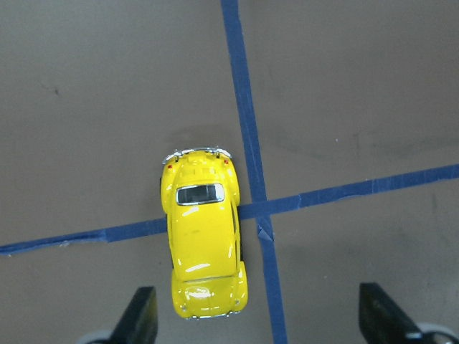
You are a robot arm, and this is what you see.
| width (the yellow beetle car at (x=199, y=186)) | 1.6 inches |
| longest side of the yellow beetle car at (x=199, y=186) | 4.0 inches |
